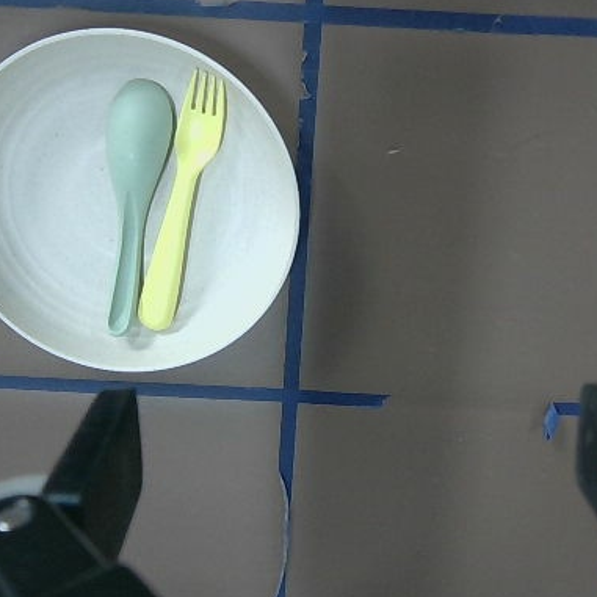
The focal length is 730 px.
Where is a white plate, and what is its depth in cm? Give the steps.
Position in the image: (28, 196)
Opposite edges: (120, 28), (120, 370)
Size in the image = 370 - 28 = 342 px
Real size: about 19.8 cm
Depth = focal length * real size / size in the image = 730 * 19.8 / 342 = 42.3 cm
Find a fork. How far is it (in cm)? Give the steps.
Position in the image: (202, 115)
Opposite edges: (150, 328), (213, 76)
Size in the image = sqrt((213 - 150)^2 + (328 - 76)^2) = 260 px
Real size: about 15.5 cm
Depth = focal length * real size / size in the image = 730 * 15.5 / 260 = 43.5 cm
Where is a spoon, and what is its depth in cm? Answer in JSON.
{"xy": [140, 123], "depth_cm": 39.8}
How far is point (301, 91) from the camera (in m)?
0.412
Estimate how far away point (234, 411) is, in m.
0.478
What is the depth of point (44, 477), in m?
0.491
